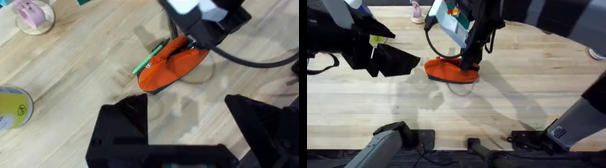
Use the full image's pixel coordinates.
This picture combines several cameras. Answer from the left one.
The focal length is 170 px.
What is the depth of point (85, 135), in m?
0.45
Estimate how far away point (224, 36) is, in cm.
29.4
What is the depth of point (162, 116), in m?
0.46
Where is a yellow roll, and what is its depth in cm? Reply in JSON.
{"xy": [14, 112], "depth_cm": 38.2}
